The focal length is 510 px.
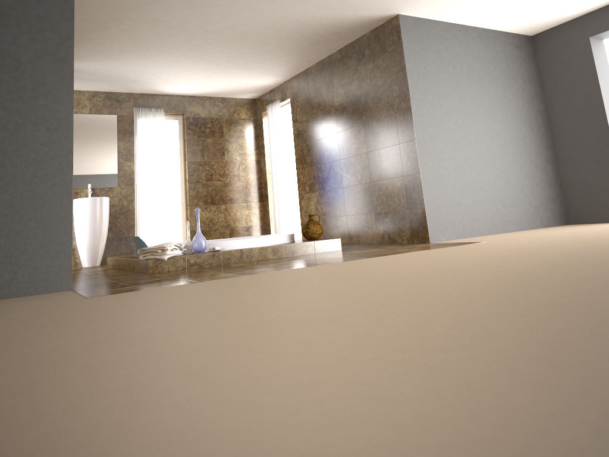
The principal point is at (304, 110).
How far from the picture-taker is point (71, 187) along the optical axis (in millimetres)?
3695

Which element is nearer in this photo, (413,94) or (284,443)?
(284,443)

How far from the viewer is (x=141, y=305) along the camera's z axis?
2.41 metres

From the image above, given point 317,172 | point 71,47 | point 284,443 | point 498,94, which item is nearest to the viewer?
point 284,443

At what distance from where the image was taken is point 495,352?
1.10 m

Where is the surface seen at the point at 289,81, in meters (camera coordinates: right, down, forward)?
(-0.23, -0.44, 7.93)

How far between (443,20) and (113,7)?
3.67 metres

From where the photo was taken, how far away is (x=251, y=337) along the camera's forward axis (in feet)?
4.84

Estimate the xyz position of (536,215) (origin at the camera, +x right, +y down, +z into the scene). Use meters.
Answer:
(2.78, 1.25, 6.15)

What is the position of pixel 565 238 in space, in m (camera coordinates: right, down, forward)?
(2.14, 1.05, 4.20)

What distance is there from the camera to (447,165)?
221 inches

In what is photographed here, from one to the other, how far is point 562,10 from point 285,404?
6306 mm

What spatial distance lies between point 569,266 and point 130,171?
648cm

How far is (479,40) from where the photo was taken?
6.37 meters

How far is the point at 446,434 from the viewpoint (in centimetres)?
72

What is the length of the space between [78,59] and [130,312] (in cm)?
477

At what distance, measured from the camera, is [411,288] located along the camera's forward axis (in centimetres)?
215

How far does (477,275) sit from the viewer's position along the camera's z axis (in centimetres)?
237

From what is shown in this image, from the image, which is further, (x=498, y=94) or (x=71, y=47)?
(x=498, y=94)

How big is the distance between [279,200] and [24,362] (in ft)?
21.7

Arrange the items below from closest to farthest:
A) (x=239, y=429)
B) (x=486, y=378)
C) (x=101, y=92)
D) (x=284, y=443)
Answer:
(x=284, y=443)
(x=239, y=429)
(x=486, y=378)
(x=101, y=92)

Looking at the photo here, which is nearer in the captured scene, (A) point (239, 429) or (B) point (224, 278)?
(A) point (239, 429)

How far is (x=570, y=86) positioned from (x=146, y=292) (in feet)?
18.5
